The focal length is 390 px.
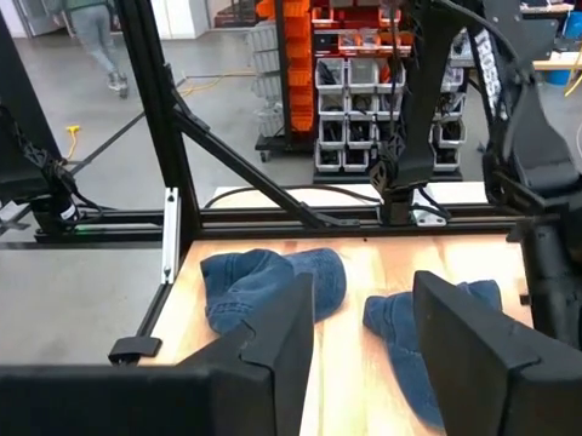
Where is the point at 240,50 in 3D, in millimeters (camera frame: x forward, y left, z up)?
(5286, 656, 2226)

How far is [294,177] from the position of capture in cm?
254.3

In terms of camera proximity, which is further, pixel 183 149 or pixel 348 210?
pixel 348 210

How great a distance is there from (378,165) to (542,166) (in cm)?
31.1

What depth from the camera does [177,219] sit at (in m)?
0.648

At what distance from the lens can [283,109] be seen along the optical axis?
2699mm

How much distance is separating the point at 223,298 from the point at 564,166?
1.307ft

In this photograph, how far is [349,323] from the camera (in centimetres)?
52.2

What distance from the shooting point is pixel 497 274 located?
0.574 metres

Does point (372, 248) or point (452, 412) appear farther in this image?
point (372, 248)

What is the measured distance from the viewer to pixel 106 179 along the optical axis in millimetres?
2719

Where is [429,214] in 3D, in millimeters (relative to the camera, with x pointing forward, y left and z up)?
(678, -246, 5)

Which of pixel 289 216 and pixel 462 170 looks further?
pixel 462 170

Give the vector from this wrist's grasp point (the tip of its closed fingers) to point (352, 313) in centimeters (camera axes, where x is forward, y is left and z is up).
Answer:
(43.1, -6.6, -11.2)

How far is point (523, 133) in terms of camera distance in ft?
1.097

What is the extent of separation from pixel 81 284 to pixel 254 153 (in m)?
1.458

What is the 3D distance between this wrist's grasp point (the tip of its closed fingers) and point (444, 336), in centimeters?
3.1

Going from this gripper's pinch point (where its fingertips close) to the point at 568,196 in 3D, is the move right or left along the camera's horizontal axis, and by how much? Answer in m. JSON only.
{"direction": "right", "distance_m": 0.198}

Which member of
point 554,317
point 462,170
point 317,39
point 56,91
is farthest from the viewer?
point 56,91

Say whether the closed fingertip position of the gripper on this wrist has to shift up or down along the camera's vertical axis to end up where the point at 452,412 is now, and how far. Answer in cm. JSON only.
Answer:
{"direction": "down", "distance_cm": 2.0}

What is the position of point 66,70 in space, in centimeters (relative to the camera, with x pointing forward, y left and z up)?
(515.7, 281.0, 184.9)

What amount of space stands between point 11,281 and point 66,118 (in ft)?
7.564

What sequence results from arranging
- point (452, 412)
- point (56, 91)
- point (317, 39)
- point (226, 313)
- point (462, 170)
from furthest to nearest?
point (56, 91), point (462, 170), point (317, 39), point (226, 313), point (452, 412)

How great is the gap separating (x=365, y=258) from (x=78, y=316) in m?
1.528

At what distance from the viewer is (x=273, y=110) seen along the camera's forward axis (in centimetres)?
278.7

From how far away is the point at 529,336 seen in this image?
65mm

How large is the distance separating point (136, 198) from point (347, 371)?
2.277m
